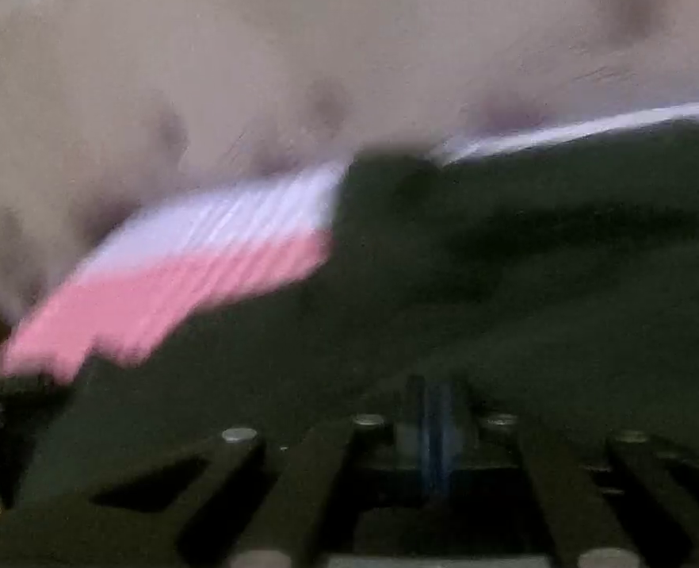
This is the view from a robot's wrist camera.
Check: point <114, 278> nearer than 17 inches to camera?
No.

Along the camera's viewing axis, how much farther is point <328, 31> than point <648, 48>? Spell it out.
Four inches.

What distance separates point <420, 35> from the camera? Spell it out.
Fifteen inches.

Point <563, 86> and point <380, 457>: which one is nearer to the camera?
Point <380, 457>.

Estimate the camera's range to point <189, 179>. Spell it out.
Twenty-five inches.

